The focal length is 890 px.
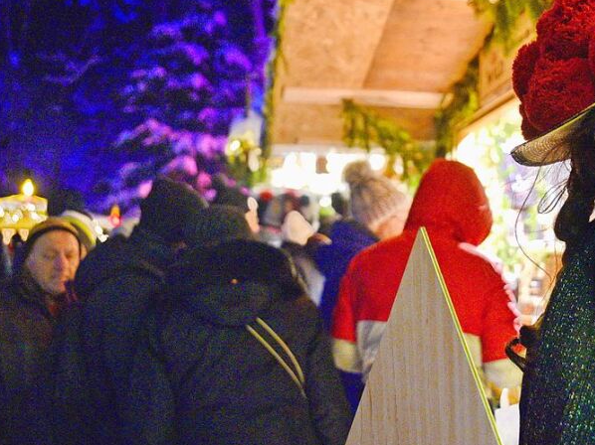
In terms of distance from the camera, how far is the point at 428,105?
6.96m

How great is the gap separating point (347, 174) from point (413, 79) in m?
1.15

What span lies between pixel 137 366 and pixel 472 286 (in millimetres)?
1549

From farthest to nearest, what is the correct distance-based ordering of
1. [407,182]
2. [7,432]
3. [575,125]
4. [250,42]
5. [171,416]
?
[250,42], [407,182], [7,432], [171,416], [575,125]

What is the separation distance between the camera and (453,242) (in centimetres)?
400

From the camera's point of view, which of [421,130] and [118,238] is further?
[421,130]

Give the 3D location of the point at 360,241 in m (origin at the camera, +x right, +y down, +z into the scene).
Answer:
(0.38, 0.12, 5.35)

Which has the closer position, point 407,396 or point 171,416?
point 407,396

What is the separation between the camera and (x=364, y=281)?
13.8 ft

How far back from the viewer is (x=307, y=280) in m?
6.28

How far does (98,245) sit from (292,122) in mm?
4263

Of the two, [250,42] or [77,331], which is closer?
[77,331]

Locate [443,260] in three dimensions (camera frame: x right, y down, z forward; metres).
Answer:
(0.64, 0.17, 3.92)

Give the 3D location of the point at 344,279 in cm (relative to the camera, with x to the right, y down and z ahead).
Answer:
(23, 28, 436)

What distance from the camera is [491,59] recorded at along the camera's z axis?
606 cm

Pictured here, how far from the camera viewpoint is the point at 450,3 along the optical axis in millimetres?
5941

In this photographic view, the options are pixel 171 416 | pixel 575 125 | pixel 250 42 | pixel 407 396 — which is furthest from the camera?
pixel 250 42

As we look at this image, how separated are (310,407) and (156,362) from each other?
22.0 inches

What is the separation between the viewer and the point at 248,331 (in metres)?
3.05

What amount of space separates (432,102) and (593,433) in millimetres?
5497

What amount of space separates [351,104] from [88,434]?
4.30 metres

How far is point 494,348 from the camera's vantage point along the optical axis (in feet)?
12.7

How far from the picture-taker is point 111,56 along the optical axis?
87.4 feet
